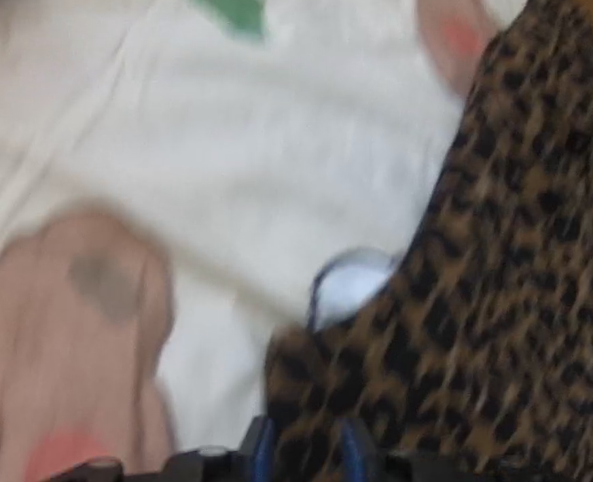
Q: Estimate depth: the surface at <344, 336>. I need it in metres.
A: Roughly 0.217 metres.
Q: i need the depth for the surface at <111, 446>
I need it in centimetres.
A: That's 16.5 centimetres.
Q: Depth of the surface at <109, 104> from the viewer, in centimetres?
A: The surface at <109, 104> sits about 20.6 centimetres away.
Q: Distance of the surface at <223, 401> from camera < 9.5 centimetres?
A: no
